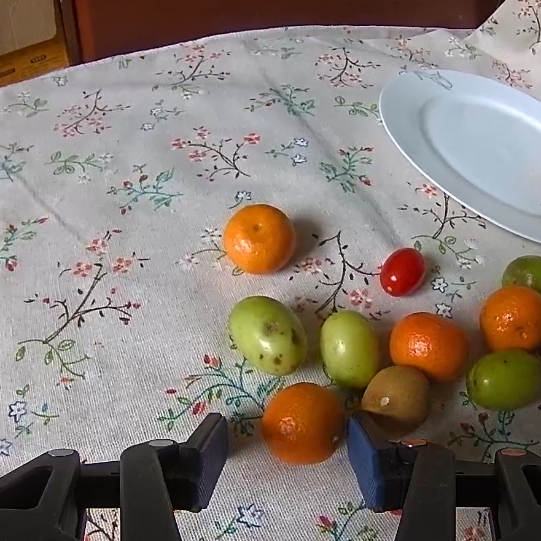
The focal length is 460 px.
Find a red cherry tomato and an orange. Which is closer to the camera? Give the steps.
Red cherry tomato: at (403, 271), depth ≈ 20.8 cm
Orange: at (301, 422), depth ≈ 15.1 cm
Depths: 15.1 < 20.8
Closer to the camera: orange
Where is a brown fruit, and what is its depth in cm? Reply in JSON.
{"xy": [397, 398], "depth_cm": 16.0}
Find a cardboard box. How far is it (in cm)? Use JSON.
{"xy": [0, 29], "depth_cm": 34.1}
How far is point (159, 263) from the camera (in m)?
0.215
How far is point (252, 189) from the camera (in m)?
0.248
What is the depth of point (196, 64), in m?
0.320
